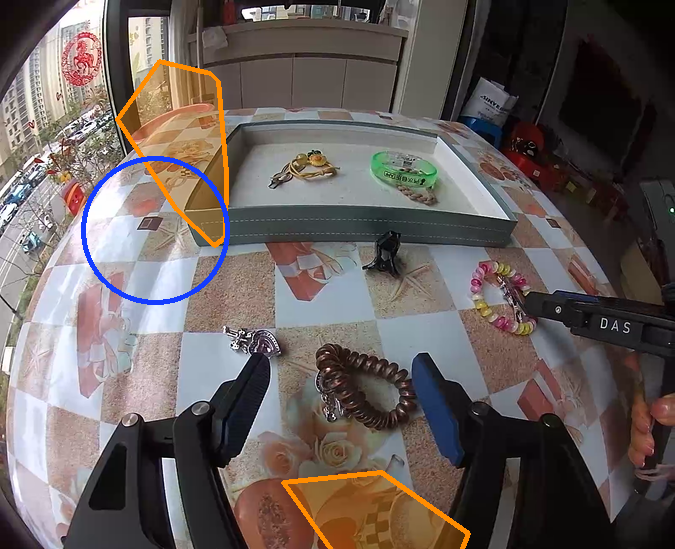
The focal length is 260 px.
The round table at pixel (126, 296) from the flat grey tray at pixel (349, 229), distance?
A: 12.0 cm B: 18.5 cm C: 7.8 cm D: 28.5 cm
B
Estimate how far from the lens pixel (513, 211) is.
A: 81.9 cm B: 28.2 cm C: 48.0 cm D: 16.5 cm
B
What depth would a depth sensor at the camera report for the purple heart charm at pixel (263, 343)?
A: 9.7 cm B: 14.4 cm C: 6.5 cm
B
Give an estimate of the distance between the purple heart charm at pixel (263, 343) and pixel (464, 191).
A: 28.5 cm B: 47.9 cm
A
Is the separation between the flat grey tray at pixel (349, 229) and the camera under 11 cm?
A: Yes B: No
B
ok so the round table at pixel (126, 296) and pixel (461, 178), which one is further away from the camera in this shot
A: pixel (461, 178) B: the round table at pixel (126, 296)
A
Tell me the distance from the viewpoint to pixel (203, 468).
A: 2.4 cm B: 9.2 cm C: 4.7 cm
C
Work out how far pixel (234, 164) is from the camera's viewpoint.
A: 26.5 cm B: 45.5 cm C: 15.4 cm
A
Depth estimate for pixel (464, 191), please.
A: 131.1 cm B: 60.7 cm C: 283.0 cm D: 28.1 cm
D
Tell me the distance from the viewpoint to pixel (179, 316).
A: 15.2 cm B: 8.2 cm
A
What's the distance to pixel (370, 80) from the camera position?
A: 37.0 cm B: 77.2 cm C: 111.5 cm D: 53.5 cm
C
